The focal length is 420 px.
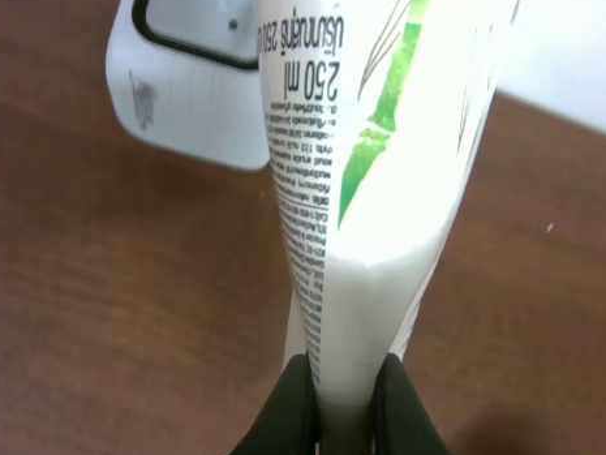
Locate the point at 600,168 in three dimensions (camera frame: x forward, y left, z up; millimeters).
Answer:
(309, -232, 46)

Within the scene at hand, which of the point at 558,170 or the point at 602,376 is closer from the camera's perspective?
the point at 602,376

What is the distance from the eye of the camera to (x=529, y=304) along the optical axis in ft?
0.865

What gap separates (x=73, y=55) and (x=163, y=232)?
0.136m

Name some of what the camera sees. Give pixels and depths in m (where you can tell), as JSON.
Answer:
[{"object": "white scanner", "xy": [187, 82], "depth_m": 0.220}, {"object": "white tube", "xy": [368, 162]}]

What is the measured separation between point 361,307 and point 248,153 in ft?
0.646

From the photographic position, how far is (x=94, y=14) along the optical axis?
294 mm

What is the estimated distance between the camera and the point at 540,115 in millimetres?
319

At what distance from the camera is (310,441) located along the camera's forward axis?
7.4 centimetres

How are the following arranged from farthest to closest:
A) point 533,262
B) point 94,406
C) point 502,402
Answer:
point 533,262, point 502,402, point 94,406

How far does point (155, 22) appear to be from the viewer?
0.706 ft

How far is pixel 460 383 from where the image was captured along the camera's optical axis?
241 mm

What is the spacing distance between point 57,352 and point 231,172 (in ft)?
0.436

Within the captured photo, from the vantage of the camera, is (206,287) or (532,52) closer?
(206,287)

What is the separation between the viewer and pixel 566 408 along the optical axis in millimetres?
244

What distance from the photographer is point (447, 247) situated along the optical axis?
27.0cm

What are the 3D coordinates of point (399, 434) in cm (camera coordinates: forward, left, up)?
(6.0, -1.4, -3.0)

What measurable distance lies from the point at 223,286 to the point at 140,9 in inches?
5.84
